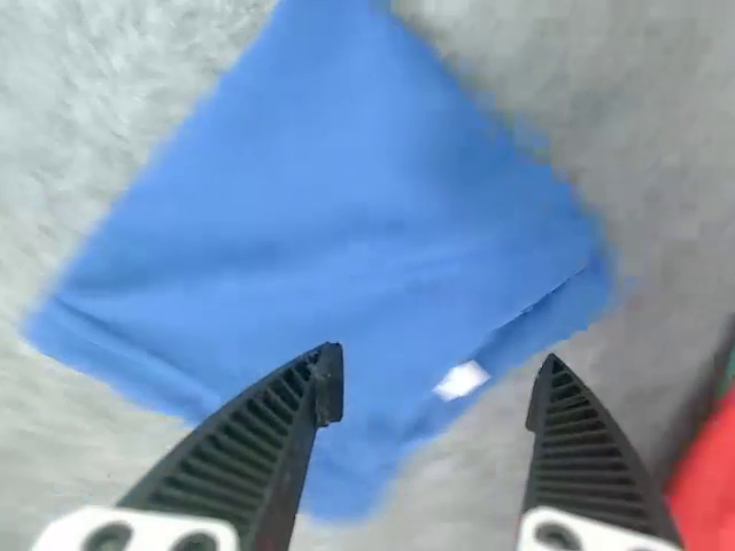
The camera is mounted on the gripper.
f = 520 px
Q: How wide does the small white tag measure in centimetres? Just the number.
A: 1.3
Q: What length does the small white tag have in centimetres? Just the number.
A: 2.1
Q: i need the depth for the blue shirt
Answer in centimetres. Just the number.
A: 20.9
Q: How far off is the small white tag from whoever took this picture in centimetres? Just the number.
A: 22.0
